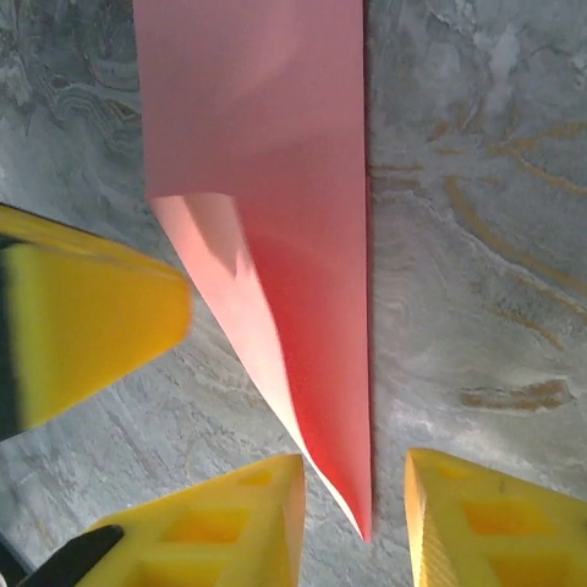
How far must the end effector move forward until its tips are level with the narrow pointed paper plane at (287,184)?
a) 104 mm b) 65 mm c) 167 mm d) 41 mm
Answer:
b)
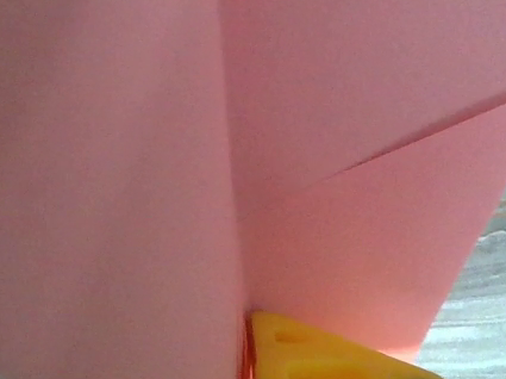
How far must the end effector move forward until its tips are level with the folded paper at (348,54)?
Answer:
8 mm
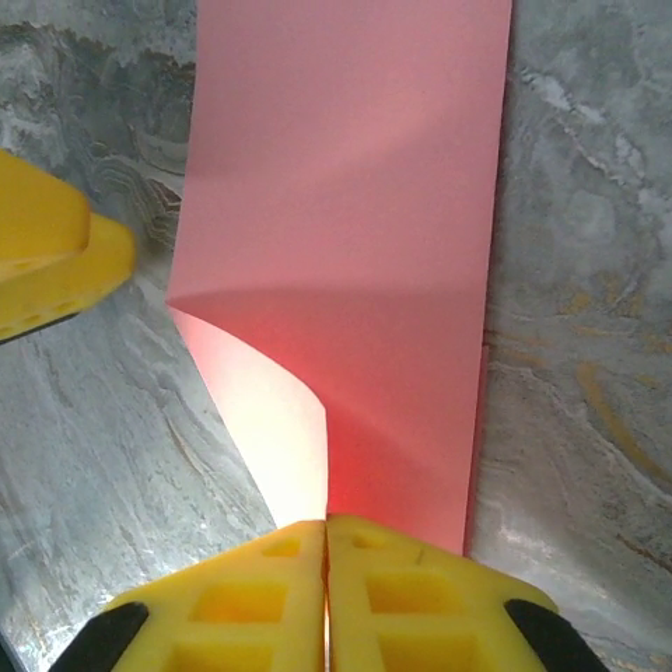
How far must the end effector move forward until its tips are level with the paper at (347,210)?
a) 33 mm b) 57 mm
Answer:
b)
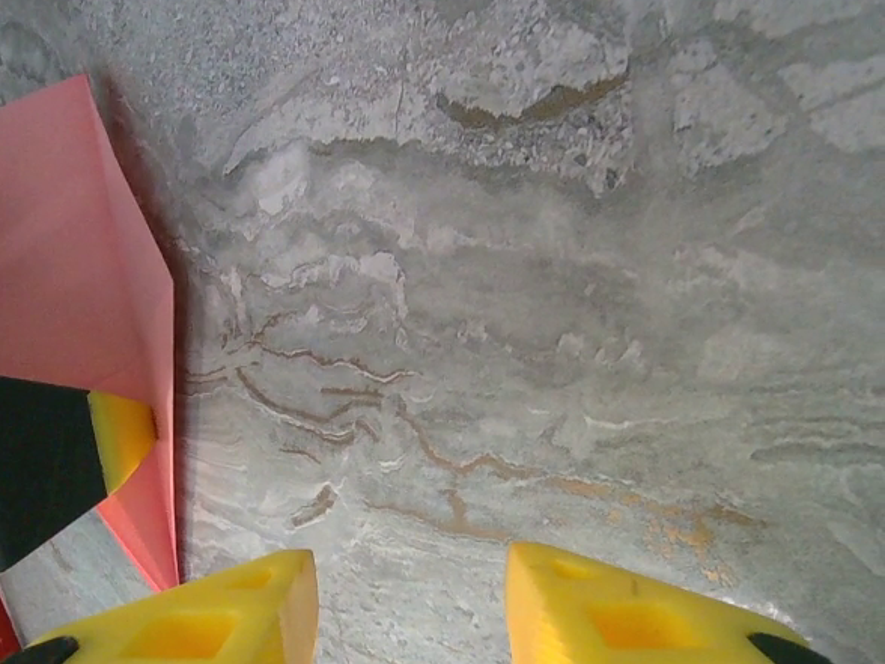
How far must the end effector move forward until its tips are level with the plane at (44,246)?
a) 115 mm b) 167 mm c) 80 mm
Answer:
b)
